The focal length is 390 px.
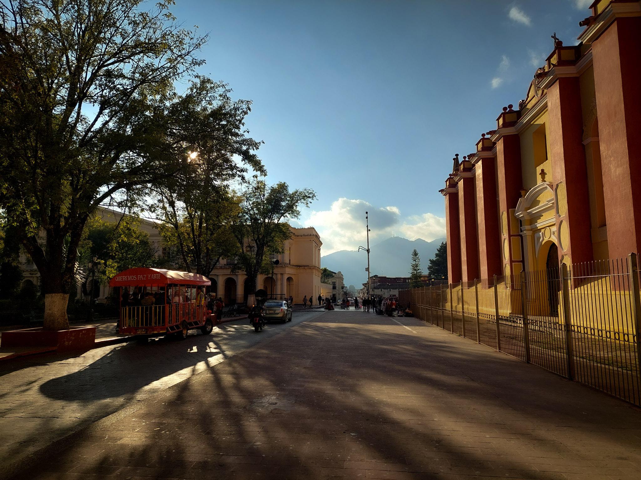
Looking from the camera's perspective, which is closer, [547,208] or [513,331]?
[513,331]

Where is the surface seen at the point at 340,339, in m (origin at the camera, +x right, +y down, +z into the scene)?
(0.74, 3.77, 14.77)

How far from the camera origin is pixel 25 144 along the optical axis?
1065cm

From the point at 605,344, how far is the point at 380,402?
12.5 feet

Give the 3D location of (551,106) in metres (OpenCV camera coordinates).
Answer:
(9.20, -5.34, 15.51)

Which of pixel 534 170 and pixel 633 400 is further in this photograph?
pixel 534 170

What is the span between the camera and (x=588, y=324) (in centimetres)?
691

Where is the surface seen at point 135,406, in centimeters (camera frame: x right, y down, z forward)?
(-279, 251, 588)

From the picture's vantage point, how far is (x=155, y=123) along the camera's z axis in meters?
13.1

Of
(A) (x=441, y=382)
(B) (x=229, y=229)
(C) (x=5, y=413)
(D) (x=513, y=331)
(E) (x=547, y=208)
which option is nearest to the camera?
(C) (x=5, y=413)

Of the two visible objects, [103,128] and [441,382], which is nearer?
[441,382]

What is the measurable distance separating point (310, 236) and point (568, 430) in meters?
60.1

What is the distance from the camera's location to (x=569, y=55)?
14750 mm

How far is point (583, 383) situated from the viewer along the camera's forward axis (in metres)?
7.17

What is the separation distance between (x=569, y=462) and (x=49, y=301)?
544 inches

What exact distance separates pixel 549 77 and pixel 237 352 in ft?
50.6

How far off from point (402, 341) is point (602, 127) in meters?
9.58

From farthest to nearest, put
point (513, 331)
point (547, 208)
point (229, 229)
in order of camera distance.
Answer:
point (229, 229) → point (547, 208) → point (513, 331)

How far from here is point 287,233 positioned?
3781cm

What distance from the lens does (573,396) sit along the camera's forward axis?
6.36 m

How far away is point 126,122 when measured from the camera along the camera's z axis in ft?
42.6

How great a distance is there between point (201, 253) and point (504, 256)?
69.0 feet

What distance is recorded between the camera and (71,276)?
42.8ft
